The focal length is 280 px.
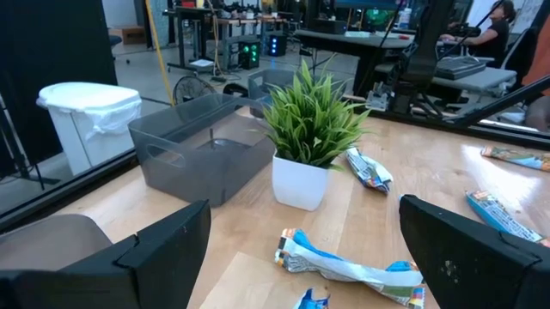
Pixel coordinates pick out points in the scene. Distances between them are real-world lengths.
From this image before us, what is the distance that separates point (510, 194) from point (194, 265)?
510 mm

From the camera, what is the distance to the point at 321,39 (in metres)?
1.191

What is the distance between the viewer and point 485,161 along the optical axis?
0.522m

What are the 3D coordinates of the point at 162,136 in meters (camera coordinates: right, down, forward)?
(-0.157, -0.029, 0.380)

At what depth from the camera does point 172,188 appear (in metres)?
0.338

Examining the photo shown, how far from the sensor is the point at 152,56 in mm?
5406

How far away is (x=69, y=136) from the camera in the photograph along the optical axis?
139.0 centimetres

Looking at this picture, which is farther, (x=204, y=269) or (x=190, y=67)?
(x=190, y=67)

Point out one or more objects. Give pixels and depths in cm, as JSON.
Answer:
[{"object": "small potted plant", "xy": [314, 129], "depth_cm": 29.1}]

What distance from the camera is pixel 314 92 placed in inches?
11.82

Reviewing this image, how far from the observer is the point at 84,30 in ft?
6.082

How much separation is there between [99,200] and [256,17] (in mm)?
5754

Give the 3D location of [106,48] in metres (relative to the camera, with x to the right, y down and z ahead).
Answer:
(-1.264, -0.805, 2.036)

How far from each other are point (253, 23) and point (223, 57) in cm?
105.3

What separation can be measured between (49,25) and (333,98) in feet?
6.750

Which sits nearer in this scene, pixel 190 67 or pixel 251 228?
pixel 251 228

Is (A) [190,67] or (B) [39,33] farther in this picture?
(A) [190,67]

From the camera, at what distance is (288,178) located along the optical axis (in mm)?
325
